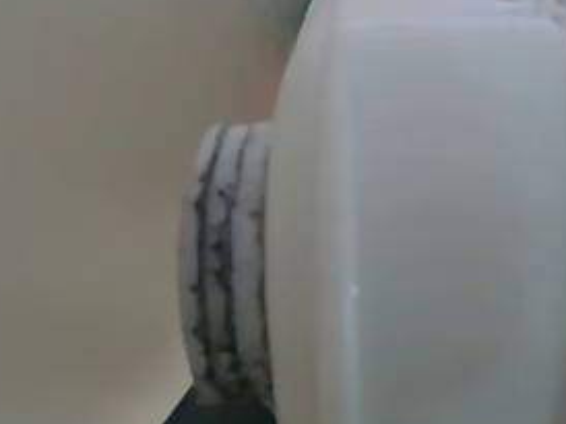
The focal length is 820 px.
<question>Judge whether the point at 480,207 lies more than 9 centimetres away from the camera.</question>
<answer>no</answer>
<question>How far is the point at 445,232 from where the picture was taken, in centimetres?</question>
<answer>5.2 centimetres</answer>
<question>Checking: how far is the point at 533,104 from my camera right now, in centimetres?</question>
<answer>5.3 centimetres</answer>
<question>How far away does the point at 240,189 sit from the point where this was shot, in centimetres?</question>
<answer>5.9 centimetres</answer>
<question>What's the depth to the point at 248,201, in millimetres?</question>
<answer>59 millimetres</answer>
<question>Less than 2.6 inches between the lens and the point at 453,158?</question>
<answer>yes</answer>
